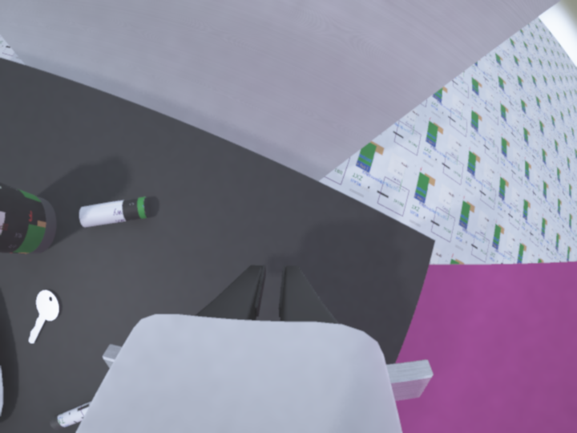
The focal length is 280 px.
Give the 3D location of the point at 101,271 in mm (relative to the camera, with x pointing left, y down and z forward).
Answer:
(132, 39, 164)

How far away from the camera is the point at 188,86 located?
1.891ft

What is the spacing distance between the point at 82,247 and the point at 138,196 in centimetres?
5.7

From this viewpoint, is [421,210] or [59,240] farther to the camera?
[421,210]

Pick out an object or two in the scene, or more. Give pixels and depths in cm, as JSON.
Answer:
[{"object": "key", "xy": [45, 311], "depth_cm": 14.4}, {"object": "battery", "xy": [114, 212], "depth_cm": 15.9}]

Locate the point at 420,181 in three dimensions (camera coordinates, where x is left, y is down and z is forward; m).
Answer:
(-0.508, -0.134, 0.989)

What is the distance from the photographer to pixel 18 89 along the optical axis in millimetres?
156

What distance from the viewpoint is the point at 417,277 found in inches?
8.58

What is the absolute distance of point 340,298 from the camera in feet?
0.656

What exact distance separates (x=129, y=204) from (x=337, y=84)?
1.240 ft

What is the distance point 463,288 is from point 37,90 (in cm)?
49.5

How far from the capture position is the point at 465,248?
1.006 m

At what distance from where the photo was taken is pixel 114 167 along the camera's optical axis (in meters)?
0.175

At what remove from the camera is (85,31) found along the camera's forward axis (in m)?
0.431

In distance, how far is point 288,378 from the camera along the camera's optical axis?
0.036 meters

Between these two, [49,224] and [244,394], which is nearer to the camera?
[244,394]

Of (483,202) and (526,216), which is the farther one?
(526,216)
